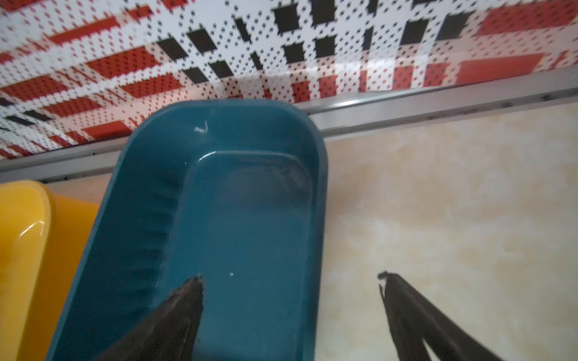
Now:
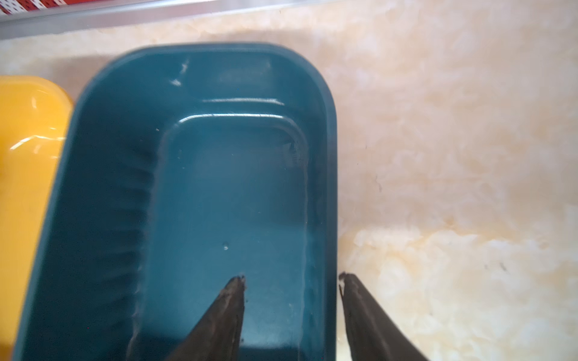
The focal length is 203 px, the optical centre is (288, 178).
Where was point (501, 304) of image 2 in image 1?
out of view
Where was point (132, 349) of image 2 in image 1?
out of view
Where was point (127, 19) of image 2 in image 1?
hidden
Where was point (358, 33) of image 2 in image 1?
[375, 171]
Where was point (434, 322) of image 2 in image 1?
out of view
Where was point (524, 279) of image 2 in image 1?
out of view
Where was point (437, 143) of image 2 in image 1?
[489, 315]
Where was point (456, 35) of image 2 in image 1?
[488, 171]
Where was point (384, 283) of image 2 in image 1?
out of view
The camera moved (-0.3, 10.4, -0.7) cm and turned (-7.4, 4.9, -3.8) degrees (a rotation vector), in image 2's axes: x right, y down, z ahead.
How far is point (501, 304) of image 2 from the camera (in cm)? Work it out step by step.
Same point in image 1: out of view, so can't triangulate
Depth: about 14.4 cm
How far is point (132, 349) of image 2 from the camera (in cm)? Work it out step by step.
Same point in image 1: out of view, so can't triangulate
Depth: about 15.9 cm
